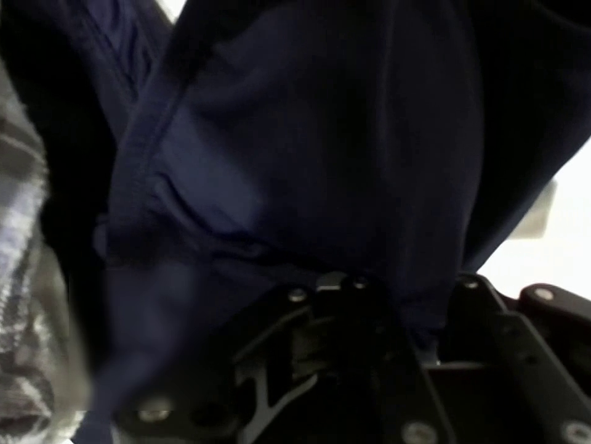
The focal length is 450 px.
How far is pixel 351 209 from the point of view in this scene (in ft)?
0.437

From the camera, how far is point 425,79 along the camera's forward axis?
12.6cm

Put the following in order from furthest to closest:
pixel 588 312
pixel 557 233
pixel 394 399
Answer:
pixel 557 233, pixel 588 312, pixel 394 399

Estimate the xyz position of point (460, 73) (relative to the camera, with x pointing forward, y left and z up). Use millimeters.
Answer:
(125, -46, 42)

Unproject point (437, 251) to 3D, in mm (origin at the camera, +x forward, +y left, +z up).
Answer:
(126, -40, -8)

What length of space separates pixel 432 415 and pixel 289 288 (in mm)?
58

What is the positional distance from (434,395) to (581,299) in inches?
2.63

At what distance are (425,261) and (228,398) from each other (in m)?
0.067

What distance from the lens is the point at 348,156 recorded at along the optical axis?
13.2cm

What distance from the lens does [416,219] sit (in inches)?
5.01

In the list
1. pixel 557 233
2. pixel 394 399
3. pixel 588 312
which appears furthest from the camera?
pixel 557 233

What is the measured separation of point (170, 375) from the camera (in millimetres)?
93

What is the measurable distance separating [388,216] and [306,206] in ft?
0.080

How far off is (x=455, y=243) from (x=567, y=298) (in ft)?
0.102

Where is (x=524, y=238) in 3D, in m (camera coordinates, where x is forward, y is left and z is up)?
(0.193, -0.099, -0.007)

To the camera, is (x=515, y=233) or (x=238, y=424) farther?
(x=515, y=233)

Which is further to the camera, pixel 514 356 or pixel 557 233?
pixel 557 233

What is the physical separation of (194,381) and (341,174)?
7.1 centimetres

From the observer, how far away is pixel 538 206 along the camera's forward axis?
0.611 ft

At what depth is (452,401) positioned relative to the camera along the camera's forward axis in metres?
0.086

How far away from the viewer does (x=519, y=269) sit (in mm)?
197

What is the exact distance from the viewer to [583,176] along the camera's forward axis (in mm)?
177
